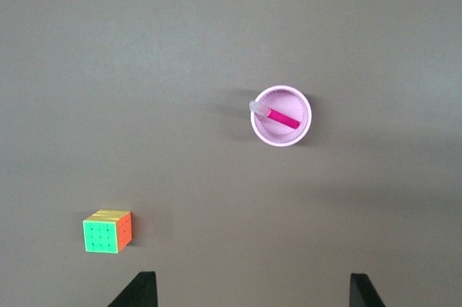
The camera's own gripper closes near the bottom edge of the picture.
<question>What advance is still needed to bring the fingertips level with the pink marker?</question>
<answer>12.6 inches</answer>
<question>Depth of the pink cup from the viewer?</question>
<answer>22.2 inches</answer>
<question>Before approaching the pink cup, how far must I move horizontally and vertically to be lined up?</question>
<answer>1.0 inches right / 5.8 inches up</answer>
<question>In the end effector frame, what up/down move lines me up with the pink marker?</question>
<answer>4.8 inches up</answer>
